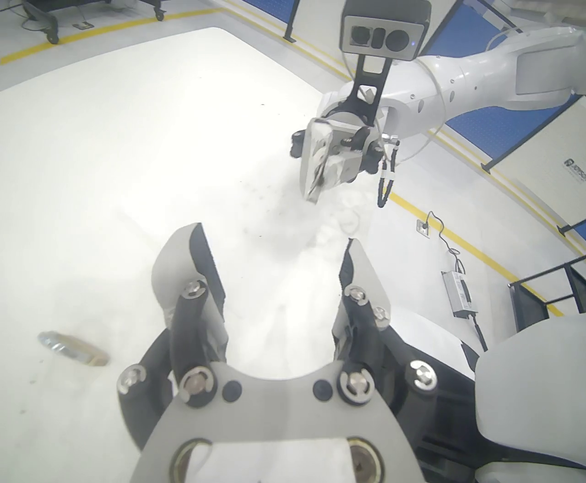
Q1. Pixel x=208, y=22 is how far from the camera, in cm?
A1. 219.0

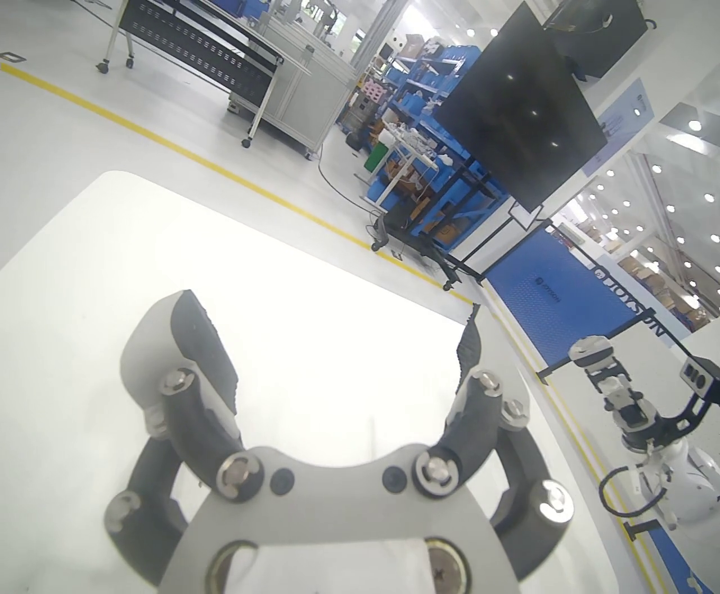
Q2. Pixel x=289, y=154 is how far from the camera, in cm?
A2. 274.0

